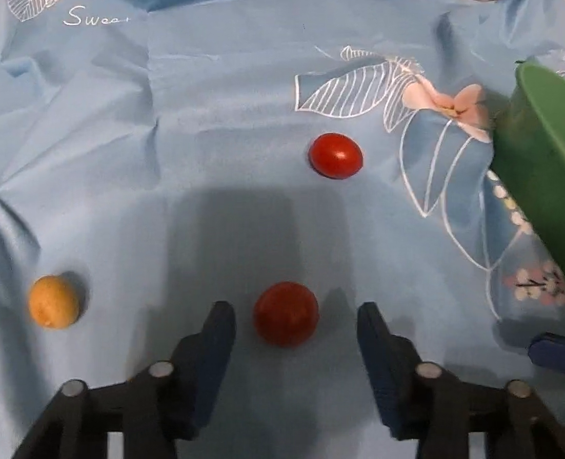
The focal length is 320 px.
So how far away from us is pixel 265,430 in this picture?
11.2 cm.

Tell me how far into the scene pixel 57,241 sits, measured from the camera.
14.2 cm.

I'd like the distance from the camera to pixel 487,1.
35.5 cm.

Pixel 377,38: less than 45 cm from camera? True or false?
True.

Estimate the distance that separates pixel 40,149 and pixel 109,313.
10.7 cm.

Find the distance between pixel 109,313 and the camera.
13.0 cm.

